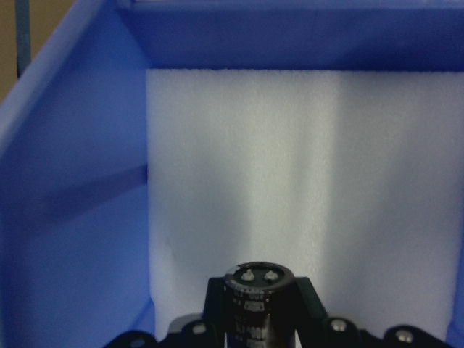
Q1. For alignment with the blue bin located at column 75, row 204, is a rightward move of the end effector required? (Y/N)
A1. N.

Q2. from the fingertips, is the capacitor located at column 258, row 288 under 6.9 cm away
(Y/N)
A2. Y.

